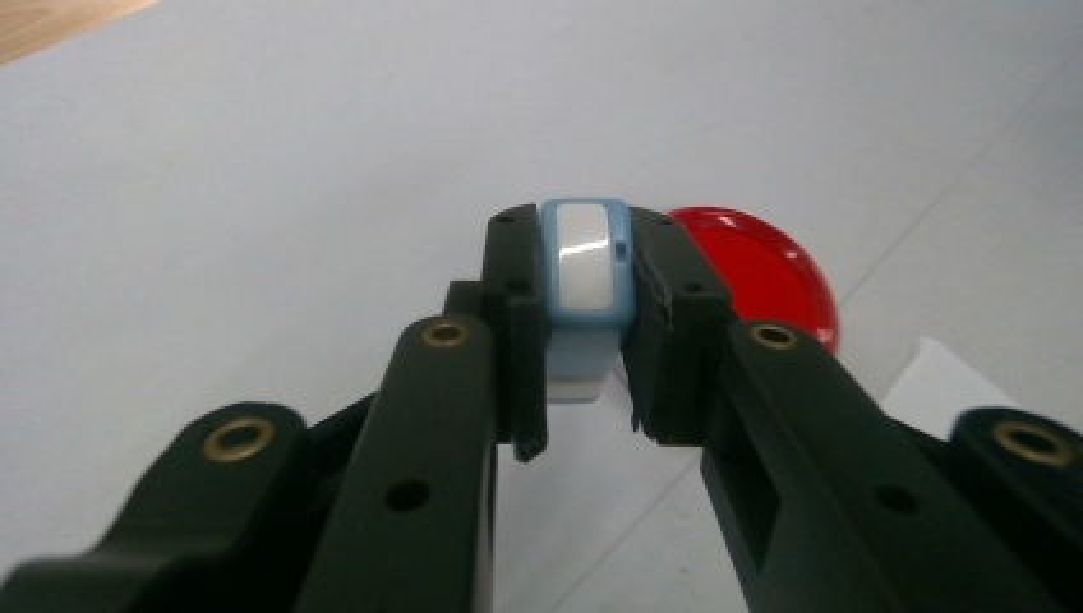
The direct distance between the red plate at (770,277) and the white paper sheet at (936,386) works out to 6.9 cm.
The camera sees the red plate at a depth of 18.9 cm.
